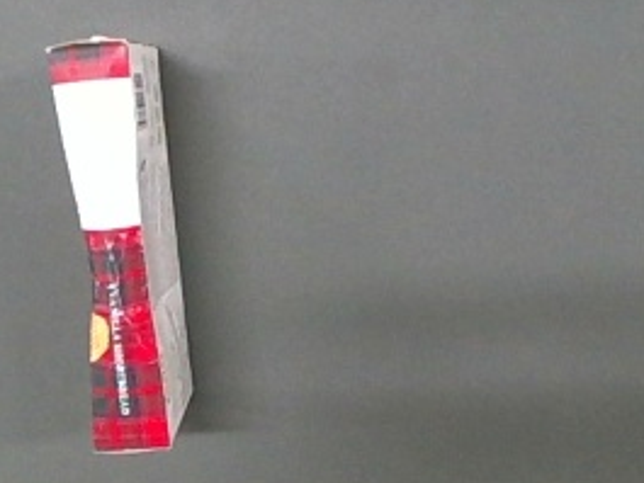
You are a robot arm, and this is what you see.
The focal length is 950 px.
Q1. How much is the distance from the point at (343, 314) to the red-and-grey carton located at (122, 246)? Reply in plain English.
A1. They're about 13.7cm apart.

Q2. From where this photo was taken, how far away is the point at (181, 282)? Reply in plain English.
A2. Its depth is about 53.6cm.

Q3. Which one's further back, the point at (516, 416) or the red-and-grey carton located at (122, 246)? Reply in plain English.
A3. The farther one is the point at (516, 416).

